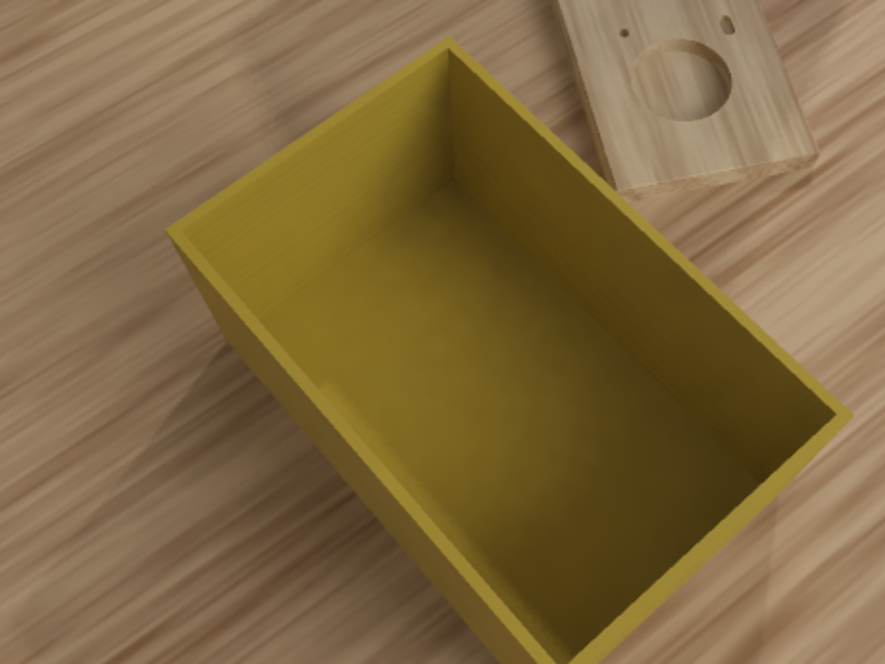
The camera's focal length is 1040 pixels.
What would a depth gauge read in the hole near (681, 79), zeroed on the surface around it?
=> 0.7 cm
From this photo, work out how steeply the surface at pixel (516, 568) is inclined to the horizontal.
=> 0 deg
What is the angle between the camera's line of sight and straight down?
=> 25 deg
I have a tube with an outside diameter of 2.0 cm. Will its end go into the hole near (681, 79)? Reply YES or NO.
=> YES
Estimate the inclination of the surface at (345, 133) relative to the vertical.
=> 0 deg
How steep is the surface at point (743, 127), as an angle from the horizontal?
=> 0 deg
